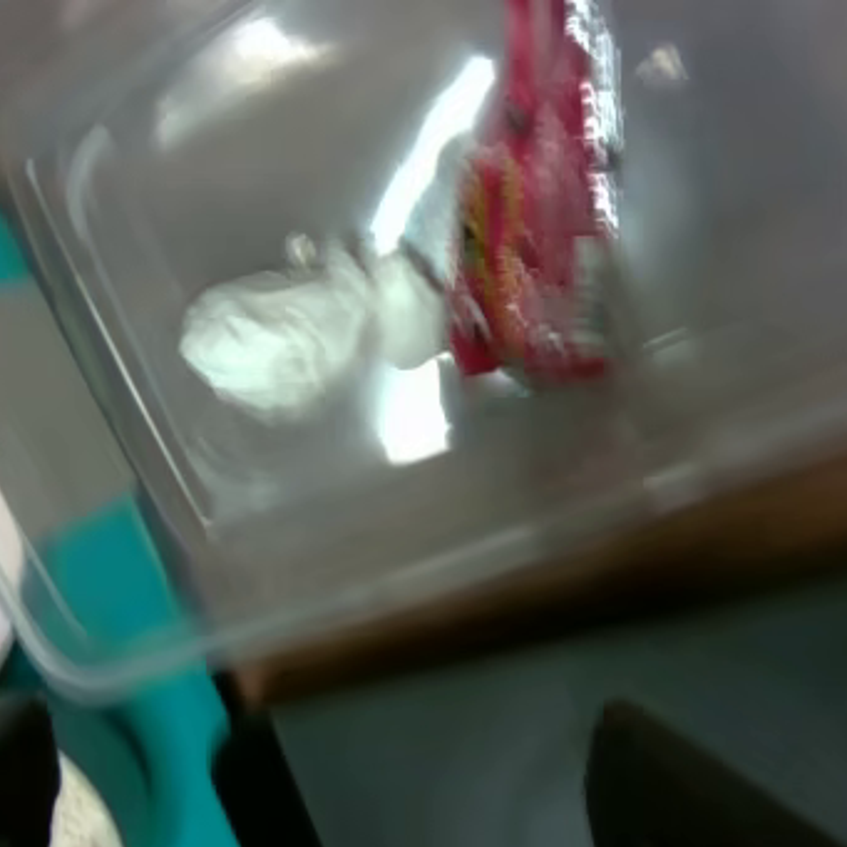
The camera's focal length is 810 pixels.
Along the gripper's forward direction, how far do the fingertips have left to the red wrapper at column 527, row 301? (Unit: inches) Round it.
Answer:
7
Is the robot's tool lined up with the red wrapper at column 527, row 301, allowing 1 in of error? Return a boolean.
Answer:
false
